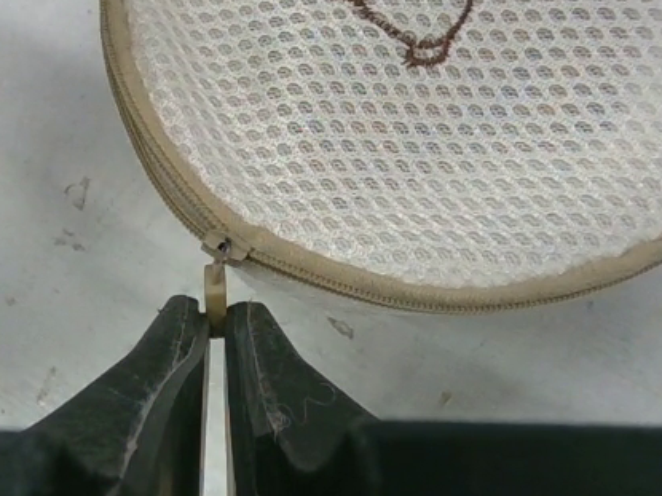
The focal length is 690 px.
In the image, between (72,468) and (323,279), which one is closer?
(72,468)

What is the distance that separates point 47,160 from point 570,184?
217mm

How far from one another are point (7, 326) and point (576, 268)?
0.215 meters

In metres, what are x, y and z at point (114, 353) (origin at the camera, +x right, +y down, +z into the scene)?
(-0.083, 0.040, 0.257)

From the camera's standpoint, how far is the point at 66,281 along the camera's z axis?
267 millimetres

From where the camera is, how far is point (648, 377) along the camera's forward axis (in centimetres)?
24.3

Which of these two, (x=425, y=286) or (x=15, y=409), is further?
(x=15, y=409)

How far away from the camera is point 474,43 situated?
15.7cm

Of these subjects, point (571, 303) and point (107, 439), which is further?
point (571, 303)

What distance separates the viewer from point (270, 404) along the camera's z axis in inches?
3.45

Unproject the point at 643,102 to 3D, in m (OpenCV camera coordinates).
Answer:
(0.066, -0.031, 0.157)

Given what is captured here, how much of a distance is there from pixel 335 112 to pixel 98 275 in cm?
15.3

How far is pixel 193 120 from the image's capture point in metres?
0.147

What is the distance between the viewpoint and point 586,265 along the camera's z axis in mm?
148

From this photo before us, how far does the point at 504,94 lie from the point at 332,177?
0.139 ft

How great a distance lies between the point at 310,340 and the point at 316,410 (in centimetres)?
16.8

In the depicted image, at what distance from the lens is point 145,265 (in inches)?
10.50

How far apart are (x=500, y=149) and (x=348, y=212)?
3.6cm

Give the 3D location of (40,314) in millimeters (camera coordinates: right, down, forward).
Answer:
(-116, 27, 264)

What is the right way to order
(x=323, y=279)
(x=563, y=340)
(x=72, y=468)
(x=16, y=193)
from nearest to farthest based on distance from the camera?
1. (x=72, y=468)
2. (x=323, y=279)
3. (x=563, y=340)
4. (x=16, y=193)

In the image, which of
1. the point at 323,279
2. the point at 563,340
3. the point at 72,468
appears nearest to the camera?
the point at 72,468

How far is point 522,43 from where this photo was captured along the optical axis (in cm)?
15.7

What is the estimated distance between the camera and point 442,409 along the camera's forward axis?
0.244 metres
